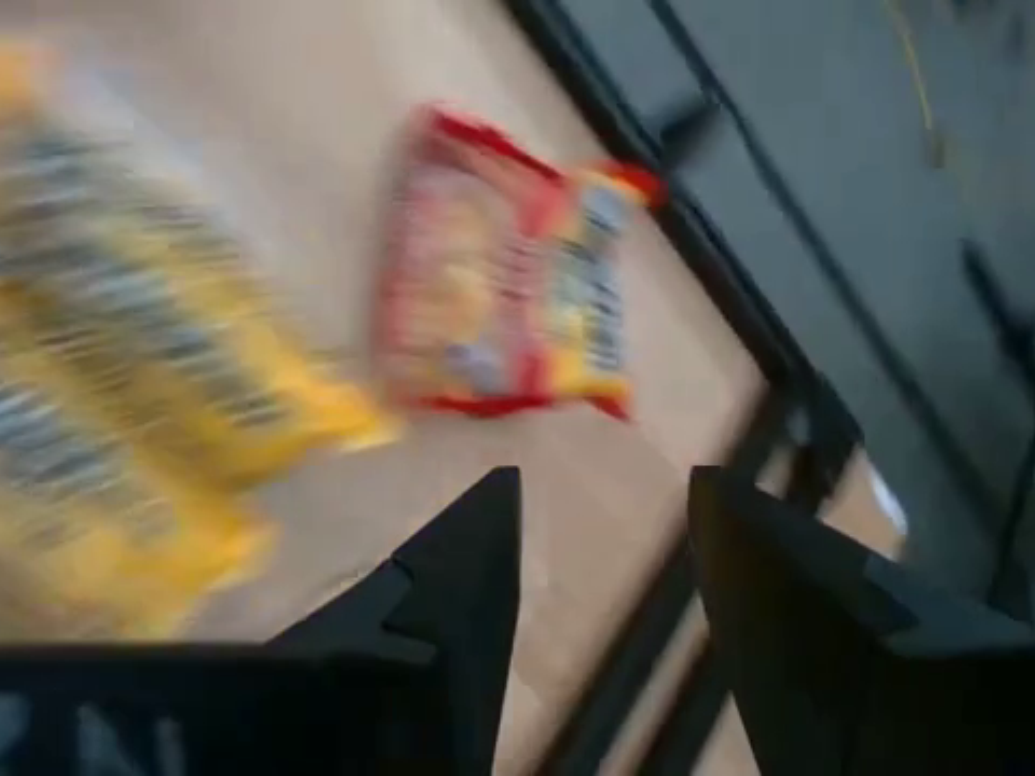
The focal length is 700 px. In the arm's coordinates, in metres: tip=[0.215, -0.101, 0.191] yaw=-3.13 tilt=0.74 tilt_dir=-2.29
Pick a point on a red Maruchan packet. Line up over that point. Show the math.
Red Maruchan packet: pixel (497, 311)
Where the gripper would land: (304, 509)
Gap right in the picture: about 0.066 m
Gap up in the picture: about 0.084 m
Picture right, in the arm's axes = (cos(yaw), sin(yaw)) = (cos(-3.13), sin(-3.13)) = (-1.000, -0.012)
Picture up, in the arm's axes = (-sin(yaw), cos(yaw)) = (0.012, -1.000)
Move = gap right * picture right + gap up * picture up = 0.066 * (-1.000, -0.012) + 0.084 * (0.012, -1.000) = (-0.065, -0.085) m
Goal = tip + move = (0.215, -0.101) + (-0.065, -0.085) = (0.150, -0.186) m
Distance to move = sqrt((-0.065)^2 + (-0.085)^2) = 0.107 m
Lined up already (within 0.02 m)? 0.107 >= 0.02, so no
